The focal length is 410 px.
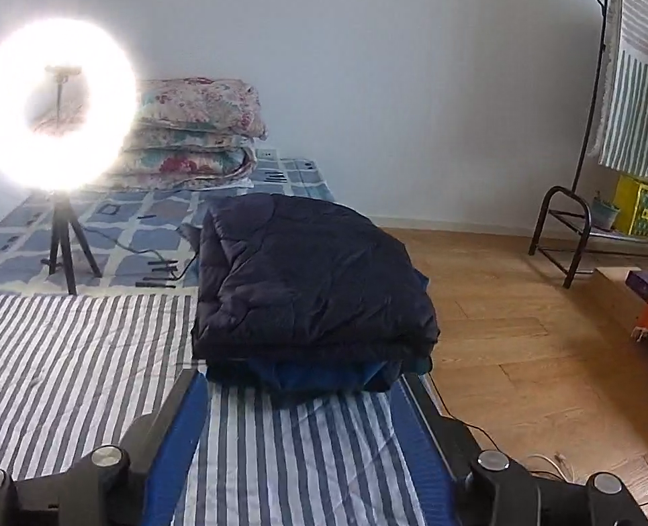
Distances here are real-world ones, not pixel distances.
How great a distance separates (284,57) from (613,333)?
1636 millimetres

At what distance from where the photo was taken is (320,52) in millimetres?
1447

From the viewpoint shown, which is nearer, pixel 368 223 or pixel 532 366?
pixel 368 223

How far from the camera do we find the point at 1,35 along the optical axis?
0.81 m

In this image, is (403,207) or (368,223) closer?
(368,223)

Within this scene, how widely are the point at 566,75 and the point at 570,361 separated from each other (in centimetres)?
133.6

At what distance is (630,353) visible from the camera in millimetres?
1162

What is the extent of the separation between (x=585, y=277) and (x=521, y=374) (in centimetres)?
85.2

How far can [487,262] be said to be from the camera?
1.65m

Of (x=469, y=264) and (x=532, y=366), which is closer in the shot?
(x=532, y=366)

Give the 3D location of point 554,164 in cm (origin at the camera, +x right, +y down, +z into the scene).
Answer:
(116.3, -49.1, 179.4)

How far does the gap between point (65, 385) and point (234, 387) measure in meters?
0.23

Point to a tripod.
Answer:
(56, 113)

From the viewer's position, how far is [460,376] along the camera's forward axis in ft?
3.37

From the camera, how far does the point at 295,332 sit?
414mm

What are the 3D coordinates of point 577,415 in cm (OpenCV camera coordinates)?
(68.7, 40.2, 90.2)

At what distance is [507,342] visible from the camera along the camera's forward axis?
117.8 centimetres

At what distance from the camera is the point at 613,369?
107.8 cm
